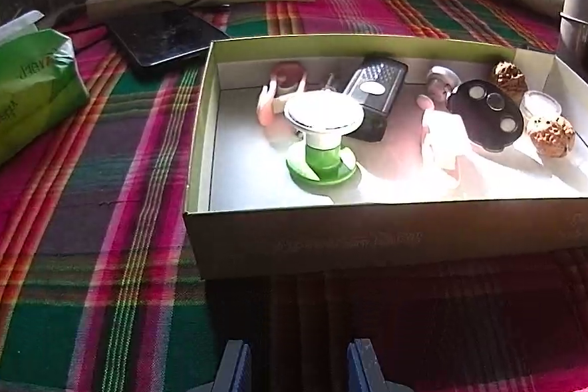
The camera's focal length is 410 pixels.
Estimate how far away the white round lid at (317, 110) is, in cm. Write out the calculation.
Physical span ≈ 3.4 cm
Edge pixels: (284, 109), (363, 113)
Span in the image = √((363 − 284)² + (113 − 109)²) = 79 px
Distance = focal length × physical span ÷ span in the image = 410 × 3.4 ÷ 79 = 17.6 cm
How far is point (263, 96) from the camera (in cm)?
20.8
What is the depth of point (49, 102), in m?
0.21
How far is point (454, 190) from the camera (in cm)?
18.6
